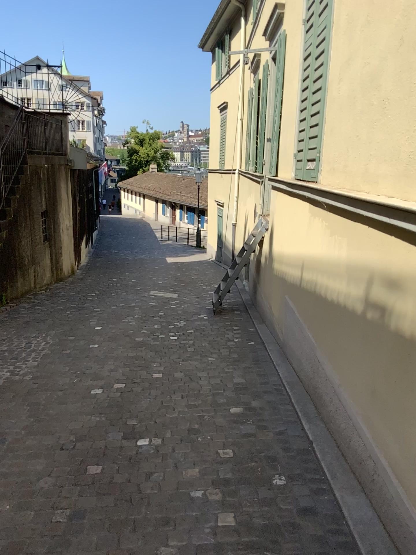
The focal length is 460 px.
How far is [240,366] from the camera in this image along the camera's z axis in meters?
4.46

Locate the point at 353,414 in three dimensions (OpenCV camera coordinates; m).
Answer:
(0.77, 0.74, 2.48)

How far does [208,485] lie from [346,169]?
1964mm

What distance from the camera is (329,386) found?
297 cm

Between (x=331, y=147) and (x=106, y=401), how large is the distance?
2.51m

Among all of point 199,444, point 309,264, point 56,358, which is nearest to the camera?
point 199,444

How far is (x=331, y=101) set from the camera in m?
3.24

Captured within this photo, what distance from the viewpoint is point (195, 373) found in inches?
167

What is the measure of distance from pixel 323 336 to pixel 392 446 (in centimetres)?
127

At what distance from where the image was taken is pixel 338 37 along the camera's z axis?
3064 millimetres

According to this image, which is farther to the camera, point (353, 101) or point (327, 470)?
point (353, 101)

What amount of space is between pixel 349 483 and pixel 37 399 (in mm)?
2480

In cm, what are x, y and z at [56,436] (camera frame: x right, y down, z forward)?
(-101, 106, 307)

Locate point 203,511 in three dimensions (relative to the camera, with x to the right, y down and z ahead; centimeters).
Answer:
(-3, 114, 225)

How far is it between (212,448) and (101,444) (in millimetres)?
704

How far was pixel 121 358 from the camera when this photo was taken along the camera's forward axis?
4.71 m

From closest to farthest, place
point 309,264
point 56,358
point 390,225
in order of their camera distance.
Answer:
point 390,225 < point 309,264 < point 56,358

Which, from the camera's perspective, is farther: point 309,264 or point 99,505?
point 309,264

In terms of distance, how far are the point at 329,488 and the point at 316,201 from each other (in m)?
2.00

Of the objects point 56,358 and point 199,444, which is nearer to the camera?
point 199,444

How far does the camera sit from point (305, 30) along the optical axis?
12.5 feet

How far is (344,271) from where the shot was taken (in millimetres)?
2803

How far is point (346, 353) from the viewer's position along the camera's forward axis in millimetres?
2691
